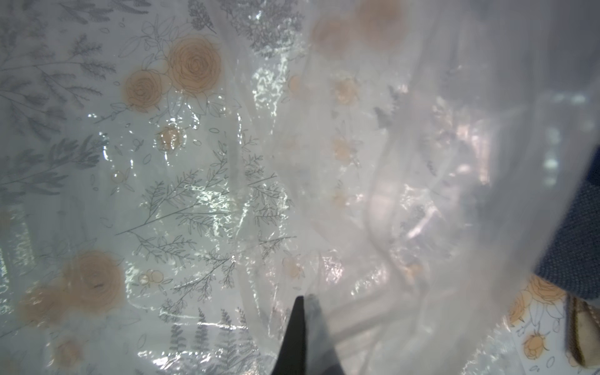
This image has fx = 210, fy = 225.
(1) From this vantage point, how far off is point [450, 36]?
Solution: 16.4 centimeters.
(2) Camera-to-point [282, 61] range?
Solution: 16.2 centimeters.
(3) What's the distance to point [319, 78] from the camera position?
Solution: 16.3 centimeters.
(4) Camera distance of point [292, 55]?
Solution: 16.2 centimeters.
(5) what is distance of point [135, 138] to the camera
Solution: 16.0 centimeters.
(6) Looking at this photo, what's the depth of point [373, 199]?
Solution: 16.8 centimeters.
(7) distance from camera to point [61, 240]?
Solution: 16.1 centimeters.
